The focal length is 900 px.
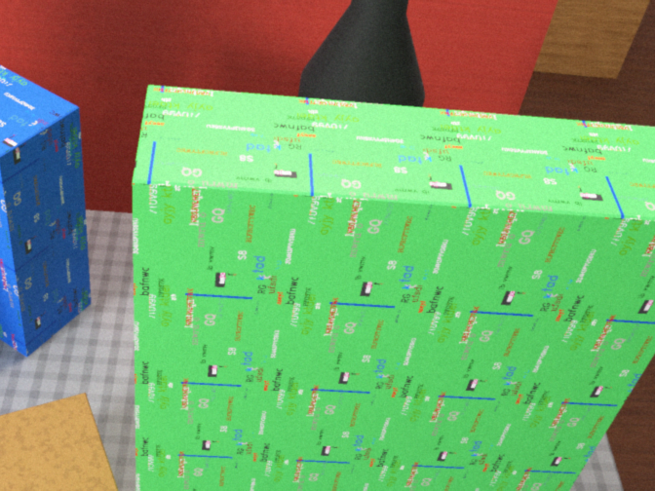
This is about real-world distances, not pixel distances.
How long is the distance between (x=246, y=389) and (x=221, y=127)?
0.364ft

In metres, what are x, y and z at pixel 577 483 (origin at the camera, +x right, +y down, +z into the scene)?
(0.160, 0.153, 0.586)

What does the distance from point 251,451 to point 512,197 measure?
0.167m

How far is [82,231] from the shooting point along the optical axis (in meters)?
0.580

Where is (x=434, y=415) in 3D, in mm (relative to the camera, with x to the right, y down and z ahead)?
(44, 71, 378)

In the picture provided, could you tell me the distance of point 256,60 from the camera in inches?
32.74

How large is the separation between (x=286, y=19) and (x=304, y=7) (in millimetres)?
21

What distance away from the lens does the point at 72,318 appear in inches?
24.42

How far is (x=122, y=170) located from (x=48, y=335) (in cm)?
34.3

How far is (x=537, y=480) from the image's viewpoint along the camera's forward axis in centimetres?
41.8

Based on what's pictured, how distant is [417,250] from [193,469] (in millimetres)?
160

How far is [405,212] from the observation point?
0.973ft

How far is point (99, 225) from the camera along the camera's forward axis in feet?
2.269

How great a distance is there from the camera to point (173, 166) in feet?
0.949

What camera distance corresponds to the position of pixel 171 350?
340mm

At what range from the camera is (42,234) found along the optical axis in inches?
21.37

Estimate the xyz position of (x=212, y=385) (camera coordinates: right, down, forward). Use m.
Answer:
(-0.046, 0.056, 0.357)
